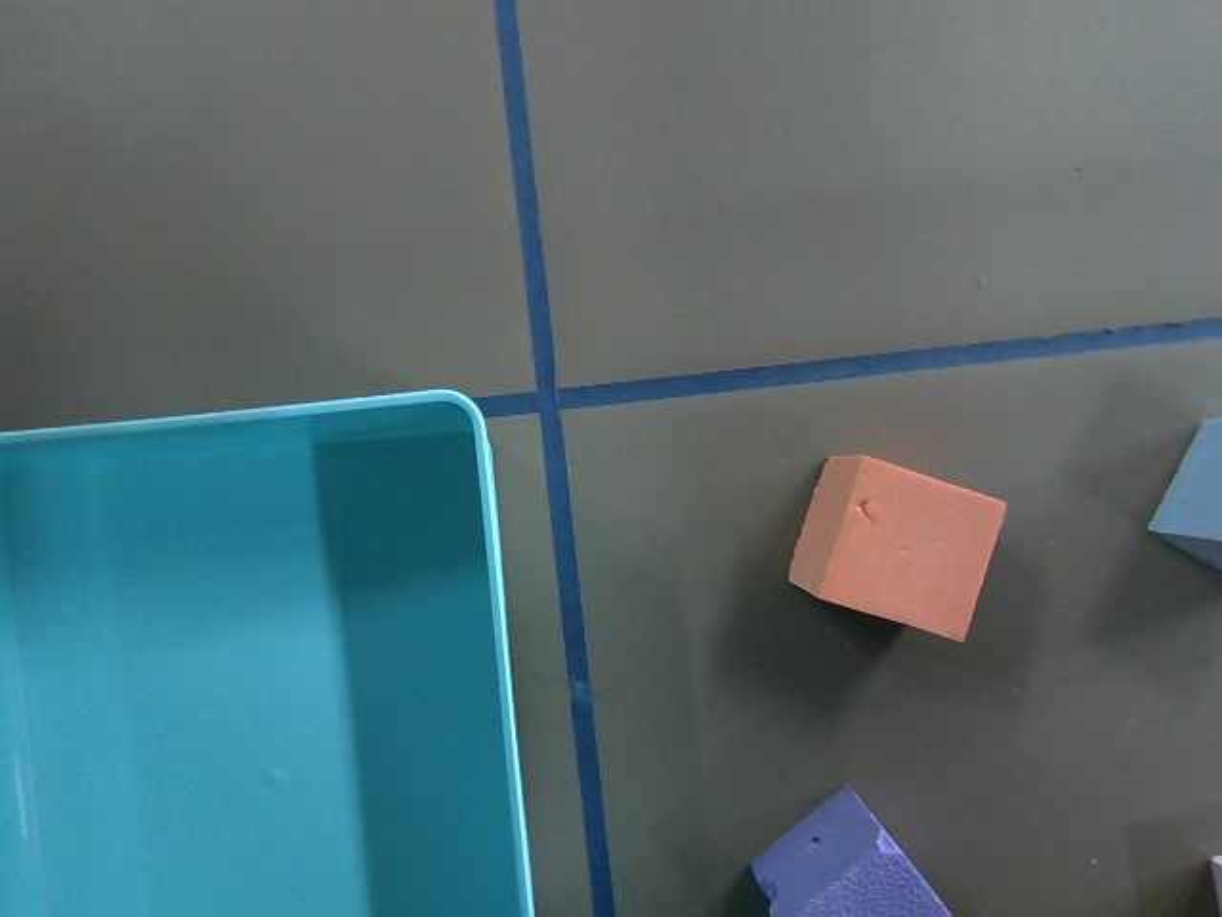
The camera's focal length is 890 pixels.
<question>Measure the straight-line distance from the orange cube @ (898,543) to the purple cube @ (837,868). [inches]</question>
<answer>It's about 5.4 in.</answer>
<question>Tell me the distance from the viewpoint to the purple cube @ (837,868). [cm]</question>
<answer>Maybe 36.6 cm.</answer>
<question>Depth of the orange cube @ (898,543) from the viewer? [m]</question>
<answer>It's roughly 0.356 m from the lens.</answer>
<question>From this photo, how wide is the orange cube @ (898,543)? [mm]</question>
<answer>77 mm wide.</answer>
